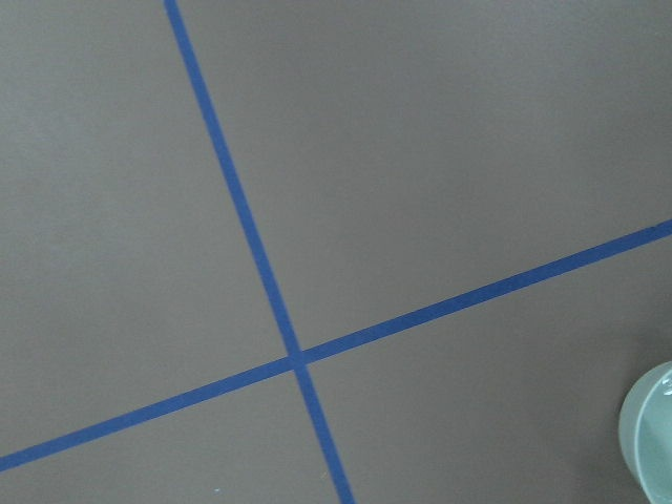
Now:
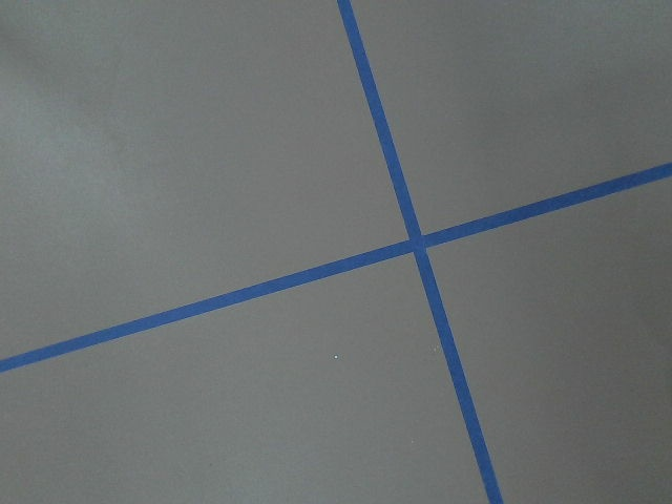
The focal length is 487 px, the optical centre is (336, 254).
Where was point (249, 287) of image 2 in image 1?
[120, 415]
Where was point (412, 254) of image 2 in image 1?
[292, 371]
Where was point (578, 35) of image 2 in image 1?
[451, 131]
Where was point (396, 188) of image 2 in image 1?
[272, 300]
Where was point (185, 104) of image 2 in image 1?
[48, 219]
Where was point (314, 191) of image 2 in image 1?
[186, 307]
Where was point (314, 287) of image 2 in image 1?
[190, 412]
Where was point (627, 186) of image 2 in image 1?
[513, 288]
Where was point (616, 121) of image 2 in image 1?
[497, 219]
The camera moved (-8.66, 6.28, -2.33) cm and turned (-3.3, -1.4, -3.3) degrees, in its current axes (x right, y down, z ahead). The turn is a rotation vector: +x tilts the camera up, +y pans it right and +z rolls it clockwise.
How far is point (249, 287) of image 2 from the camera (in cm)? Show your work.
In image 1: (120, 415)
Lens distortion: small
Without the rotation = (120, 415) rotated by (3.3, 1.4, 3.3) degrees = (130, 371)
Parallax in x = 130 − 249 = -119 px
Pixels from centre = 130 − 336 = -206 px
Depth = (focal length × move right − pixels from centre × move ahead) / parallax = (487 × (-8.66) − (-206) × (-2.33)) / (-119) = (-4217.42 − 479.98) / (-119) = -4697.4 / (-119) = 39.5 cm
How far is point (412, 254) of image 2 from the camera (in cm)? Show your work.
In image 1: (292, 371)
Lens distortion: small
Without the rotation = (292, 371) rotated by (3.3, 1.4, 3.3) degrees = (299, 339)
Parallax in x = 299 − 412 = -113 px
Pixels from centre = 299 − 336 = -37 px
Depth = (focal length × move right − pixels from centre × move ahead) / parallax = (487 × (-8.66) − (-37) × (-2.33)) / (-113) = (-4217.42 − 86.21) / (-113) = -4303.63 / (-113) = 38.1 cm
